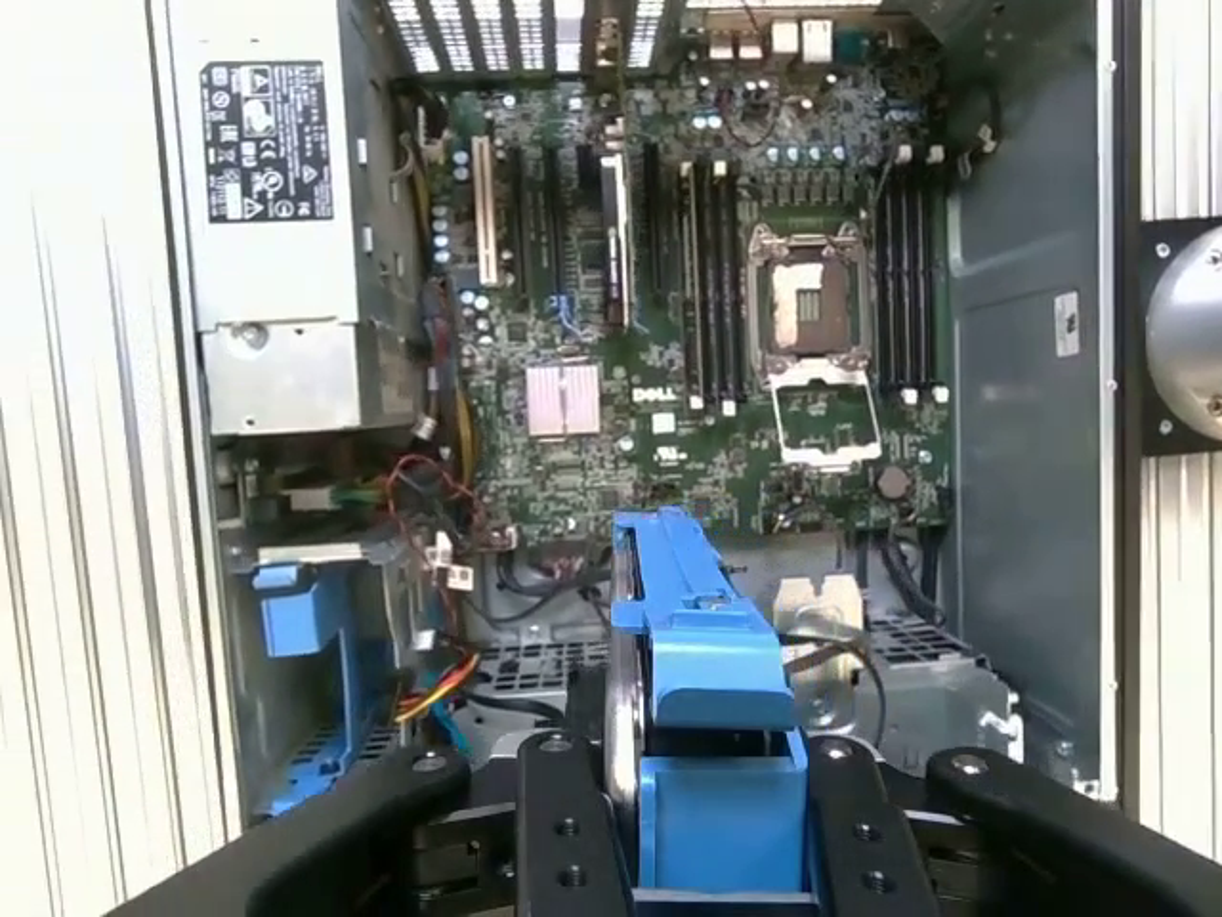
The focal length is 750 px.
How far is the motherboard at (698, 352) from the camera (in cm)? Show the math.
Physical size ≈ 28.5 cm
Edges: (676, 68), (712, 531)
Size in the image = √((712 − 676)² + (531 − 68)²) = 464 px
Distance = focal length × physical size / size in the image = 750 × 28.5 / 464 = 46.1 cm
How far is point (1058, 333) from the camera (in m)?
0.367
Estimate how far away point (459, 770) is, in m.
0.097
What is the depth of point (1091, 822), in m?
0.089
